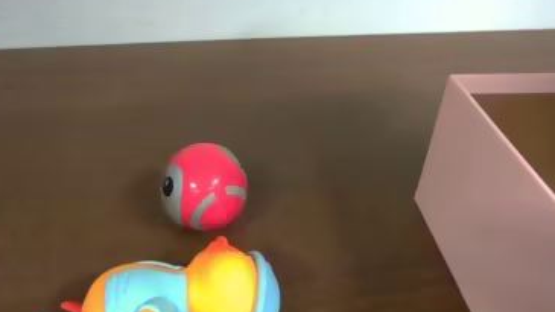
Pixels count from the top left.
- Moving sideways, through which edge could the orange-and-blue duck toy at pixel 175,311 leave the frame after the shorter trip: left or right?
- left
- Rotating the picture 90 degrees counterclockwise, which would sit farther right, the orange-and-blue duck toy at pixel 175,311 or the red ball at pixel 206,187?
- the orange-and-blue duck toy
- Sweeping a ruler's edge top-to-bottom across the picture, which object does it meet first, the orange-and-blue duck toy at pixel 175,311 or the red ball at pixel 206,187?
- the red ball
